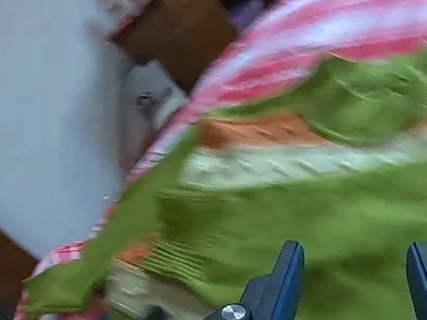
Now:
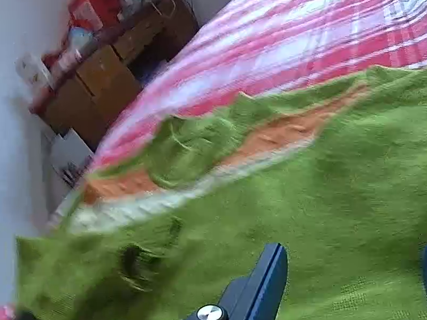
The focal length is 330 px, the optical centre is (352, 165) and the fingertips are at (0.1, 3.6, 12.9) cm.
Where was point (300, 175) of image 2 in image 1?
out of view
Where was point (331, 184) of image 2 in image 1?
out of view
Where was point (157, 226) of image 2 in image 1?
[334, 190]
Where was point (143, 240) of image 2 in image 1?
[314, 206]
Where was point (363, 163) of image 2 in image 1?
out of view
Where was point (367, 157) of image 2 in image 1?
out of view
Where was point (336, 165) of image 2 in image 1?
out of view
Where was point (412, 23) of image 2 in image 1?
out of view
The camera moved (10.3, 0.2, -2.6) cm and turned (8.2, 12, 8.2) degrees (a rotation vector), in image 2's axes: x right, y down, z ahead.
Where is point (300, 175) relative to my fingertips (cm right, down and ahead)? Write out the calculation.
In image 1: out of view, so can't triangulate
Estimated depth ≈ 18.3 cm
Right of the camera = (x − centre x) × depth / focal length = (300 − 352) × 18.3 / 330 = -2.9 cm
Down from the camera = (y − centre y) × depth / focal length = (175 − 165) × 18.3 / 330 = 0.6 cm
From the fingertips = (right, down, depth) − fingertips = (-2.9, 0.6, 18.3) − (0.1, 3.6, 12.9) = (-3.0, -3.0, 5.4) cm
If I closed now, would that point be between the fingertips? no
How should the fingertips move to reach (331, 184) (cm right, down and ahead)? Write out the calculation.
In image 1: out of view, so can't triangulate
Estimated depth ≈ 16.5 cm
Right of the camera = (x − centre x) × depth / focal length = (331 − 352) × 16.5 / 330 = -1.1 cm
Down from the camera = (y − centre y) × depth / focal length = (184 − 165) × 16.5 / 330 = 0.9 cm
From the fingertips = (right, down, depth) − fingertips = (-1.1, 0.9, 16.5) − (0.1, 3.6, 12.9) = (-1.2, -2.7, 3.6) cm
If I closed now, would that point be between the fingertips? no
